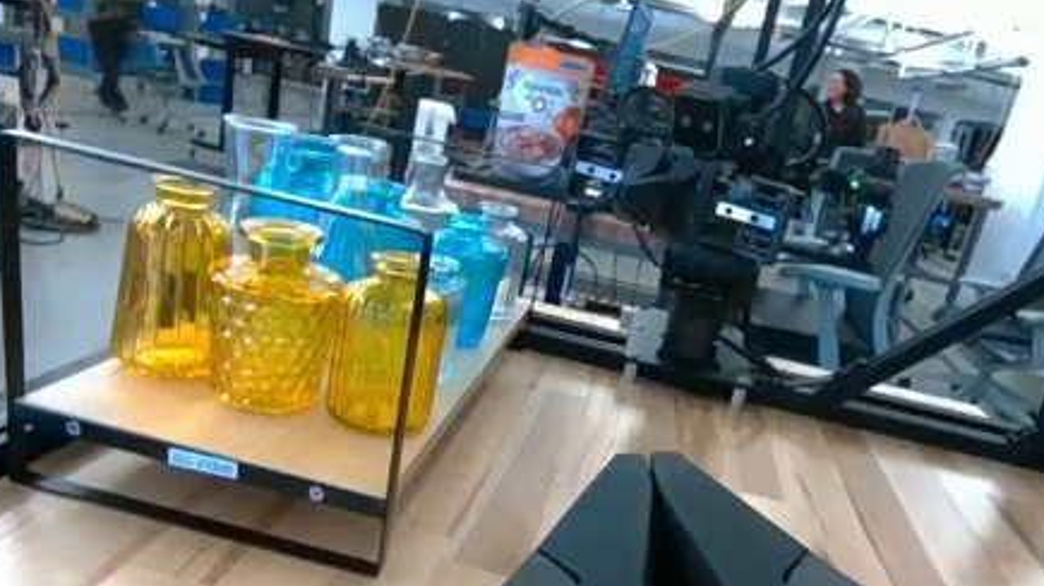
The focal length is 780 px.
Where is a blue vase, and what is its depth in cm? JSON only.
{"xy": [464, 241], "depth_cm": 59.2}
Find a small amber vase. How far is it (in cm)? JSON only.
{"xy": [176, 236], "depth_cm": 43.2}
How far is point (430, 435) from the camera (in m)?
0.462
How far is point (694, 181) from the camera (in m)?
0.569
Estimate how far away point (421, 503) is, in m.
0.468
